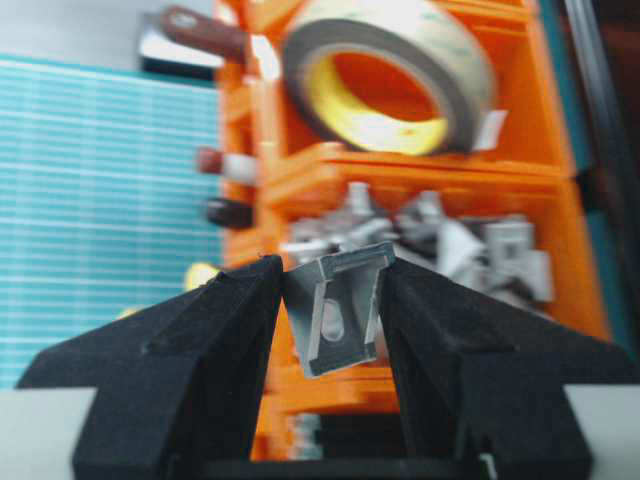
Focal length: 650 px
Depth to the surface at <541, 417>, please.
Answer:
Roughly 8 cm.
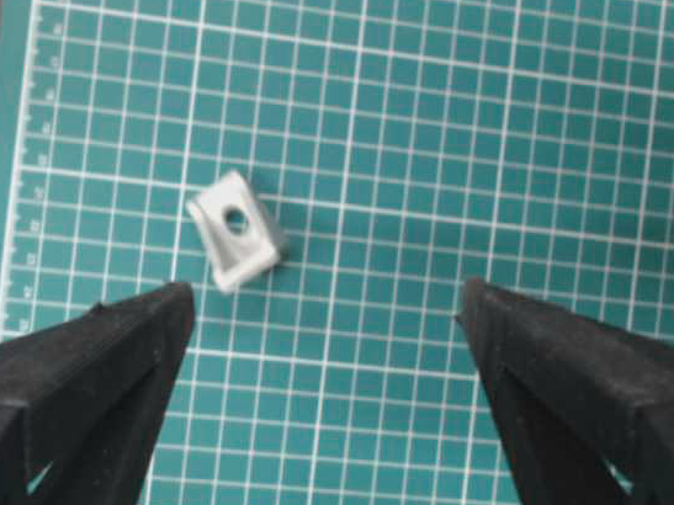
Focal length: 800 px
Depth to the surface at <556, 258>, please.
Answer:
Roughly 25 cm.
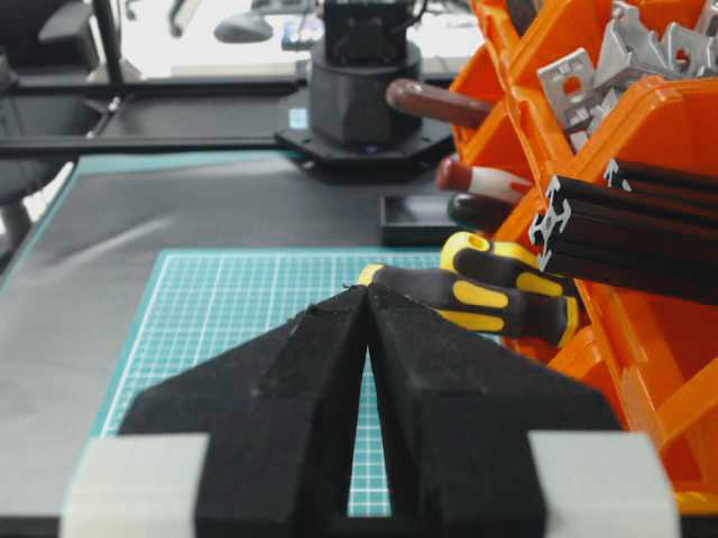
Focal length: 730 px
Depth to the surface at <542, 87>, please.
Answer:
Roughly 31 cm.
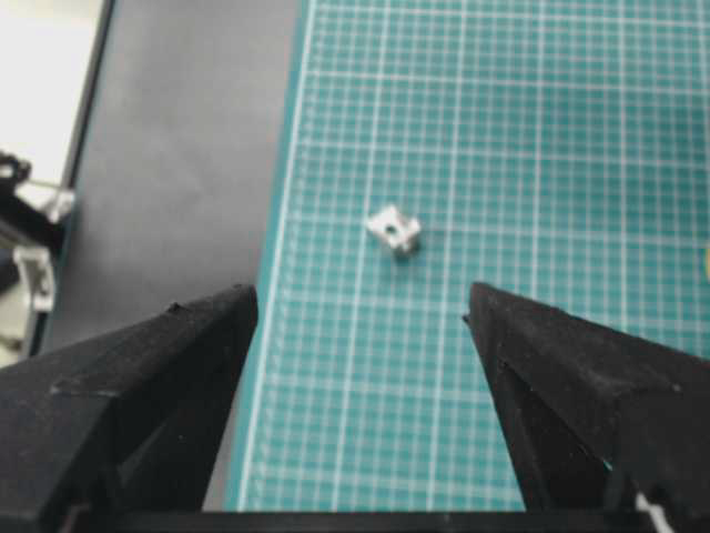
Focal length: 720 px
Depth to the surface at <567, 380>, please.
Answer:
Roughly 10 cm.
